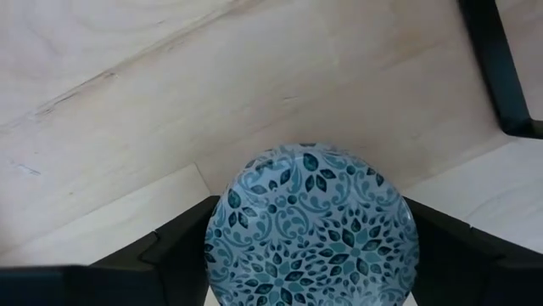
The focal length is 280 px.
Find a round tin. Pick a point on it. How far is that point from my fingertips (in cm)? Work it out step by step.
Where the fingertips would meet: at (299, 203), depth ≈ 11.0 cm
Round tin: at (310, 225), depth ≈ 7.4 cm
Forward = object depth - fingertip depth = 7.4 - 11.0 = -3.6 cm
Right of the fingertips ≈ 0.0 cm
Down from the fingertips ≈ 0.0 cm
Total distance = √(forward² + right² + down²) = √((-3.6)² + 0.0² + 0.0²) = 3.6 cm
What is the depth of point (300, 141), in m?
0.108
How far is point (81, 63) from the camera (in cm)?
10.4
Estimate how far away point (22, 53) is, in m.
0.103
